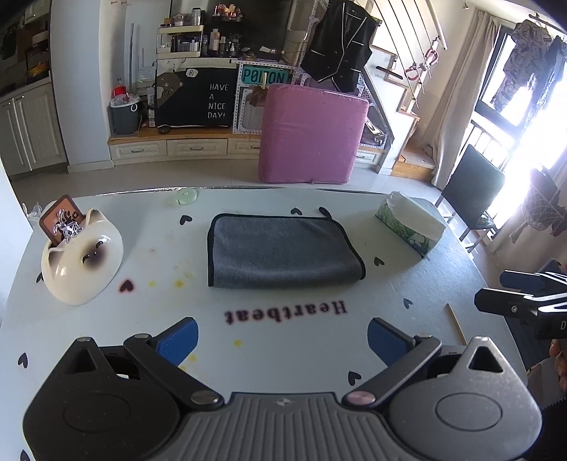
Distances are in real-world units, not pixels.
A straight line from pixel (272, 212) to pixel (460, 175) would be 1560 mm long.
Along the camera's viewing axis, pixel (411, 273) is 563 mm out.
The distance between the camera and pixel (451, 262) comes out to 620 mm.
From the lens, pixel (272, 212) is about 602 mm away.
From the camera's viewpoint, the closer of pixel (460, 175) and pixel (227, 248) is pixel (227, 248).
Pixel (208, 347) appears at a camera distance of 381 mm.
